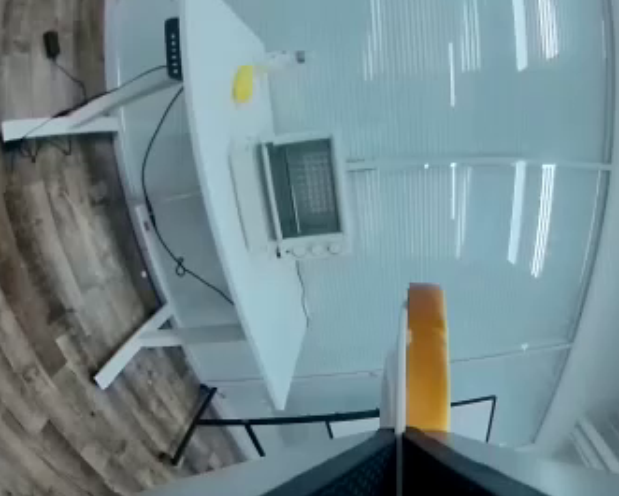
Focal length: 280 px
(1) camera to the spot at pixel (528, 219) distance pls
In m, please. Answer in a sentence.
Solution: From the lens, the spot at pixel (528, 219) is about 1.067 m away.
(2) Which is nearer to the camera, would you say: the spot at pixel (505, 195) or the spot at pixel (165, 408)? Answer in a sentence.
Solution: Between the spot at pixel (505, 195) and the spot at pixel (165, 408), the one that comes first in depth is the spot at pixel (505, 195).
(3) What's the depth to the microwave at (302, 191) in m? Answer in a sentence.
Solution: From the viewpoint of this photo, the microwave at (302, 191) is 1.194 m away.
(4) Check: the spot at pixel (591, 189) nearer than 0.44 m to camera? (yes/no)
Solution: No.
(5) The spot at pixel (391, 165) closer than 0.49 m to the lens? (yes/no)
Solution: No.
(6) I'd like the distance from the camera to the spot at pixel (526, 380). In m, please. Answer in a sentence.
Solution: The camera sees the spot at pixel (526, 380) at a depth of 1.317 m.
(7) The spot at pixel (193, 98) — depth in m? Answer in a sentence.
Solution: The spot at pixel (193, 98) has a depth from the camera of 0.579 m.
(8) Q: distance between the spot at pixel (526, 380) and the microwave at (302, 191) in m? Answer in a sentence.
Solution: The microwave at (302, 191) lies at a distance from the spot at pixel (526, 380) of about 1.764 m.
